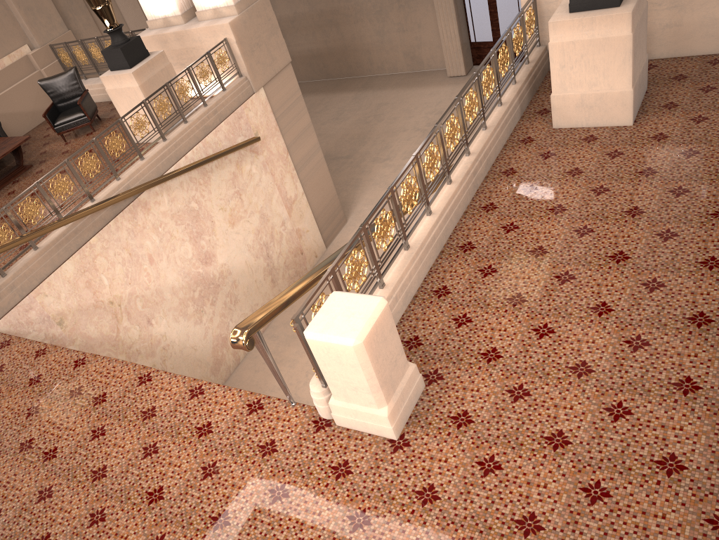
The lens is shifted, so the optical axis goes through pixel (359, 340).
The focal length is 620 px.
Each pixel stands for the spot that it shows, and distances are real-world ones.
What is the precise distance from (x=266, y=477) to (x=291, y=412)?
0.51 m

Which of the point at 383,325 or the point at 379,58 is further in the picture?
the point at 379,58

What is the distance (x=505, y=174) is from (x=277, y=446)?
3208 mm

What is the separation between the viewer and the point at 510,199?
5208mm

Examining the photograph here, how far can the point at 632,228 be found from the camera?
4516 mm

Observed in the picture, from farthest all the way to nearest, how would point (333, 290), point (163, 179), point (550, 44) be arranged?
point (333, 290)
point (163, 179)
point (550, 44)

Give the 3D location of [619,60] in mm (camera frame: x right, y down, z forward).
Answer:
(2172, -2337, 5164)

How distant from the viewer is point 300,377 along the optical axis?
28.9 feet

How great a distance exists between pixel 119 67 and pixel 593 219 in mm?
6538

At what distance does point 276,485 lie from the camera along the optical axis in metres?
3.76

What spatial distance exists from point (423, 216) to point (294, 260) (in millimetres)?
5635

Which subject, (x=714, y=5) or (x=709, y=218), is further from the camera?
(x=714, y=5)

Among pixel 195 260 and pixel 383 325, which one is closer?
pixel 383 325

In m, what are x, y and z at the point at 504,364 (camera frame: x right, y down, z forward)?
(0.92, 0.15, 3.93)

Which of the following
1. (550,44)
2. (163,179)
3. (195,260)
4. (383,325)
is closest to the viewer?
(383,325)

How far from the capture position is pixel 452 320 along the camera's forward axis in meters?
4.35

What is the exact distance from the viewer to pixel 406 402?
3790 millimetres

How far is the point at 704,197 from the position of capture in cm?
453

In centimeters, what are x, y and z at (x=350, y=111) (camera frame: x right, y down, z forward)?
(-21, -556, 1499)

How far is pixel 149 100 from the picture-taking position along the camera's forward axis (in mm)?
7527

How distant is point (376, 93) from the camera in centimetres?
1534

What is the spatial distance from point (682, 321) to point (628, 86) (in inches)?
101

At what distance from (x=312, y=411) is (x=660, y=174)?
130 inches
